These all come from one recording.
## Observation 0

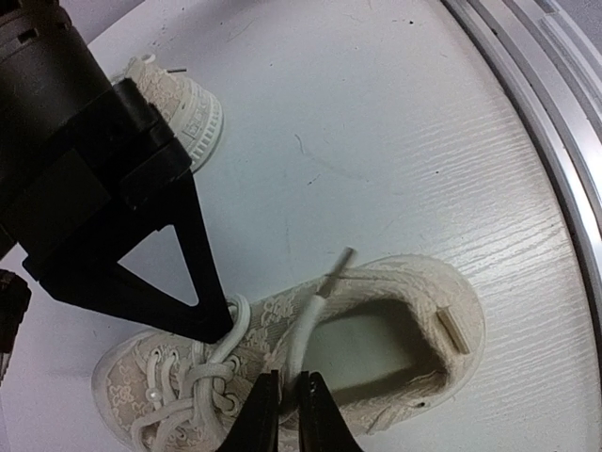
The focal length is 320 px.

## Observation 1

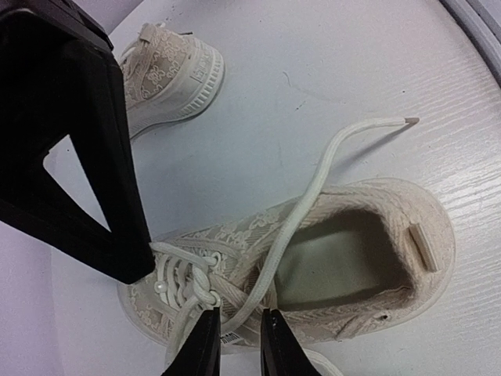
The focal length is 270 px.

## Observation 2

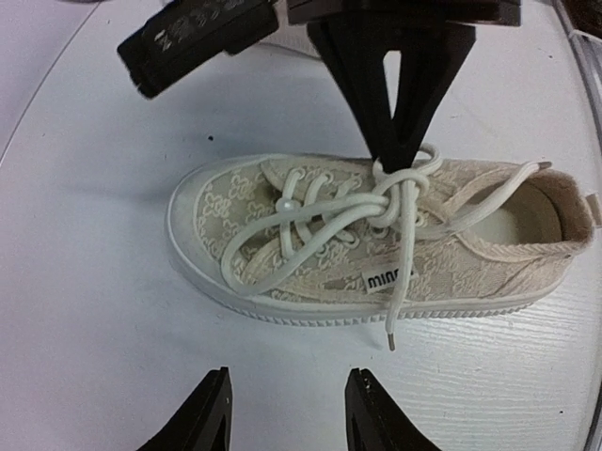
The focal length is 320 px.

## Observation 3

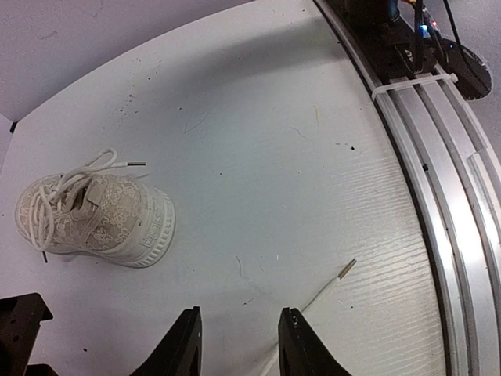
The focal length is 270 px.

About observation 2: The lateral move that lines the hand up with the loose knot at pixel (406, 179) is 4.6 cm to the right.
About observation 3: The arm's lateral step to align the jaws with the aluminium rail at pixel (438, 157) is 16.1 cm to the right.
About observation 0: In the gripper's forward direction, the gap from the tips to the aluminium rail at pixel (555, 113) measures 10.0 cm.
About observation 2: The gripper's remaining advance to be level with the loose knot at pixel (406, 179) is 5.8 cm.
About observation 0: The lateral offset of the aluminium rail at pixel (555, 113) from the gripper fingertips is 16.4 cm to the right.
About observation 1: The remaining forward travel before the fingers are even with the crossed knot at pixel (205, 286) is 2.0 cm.
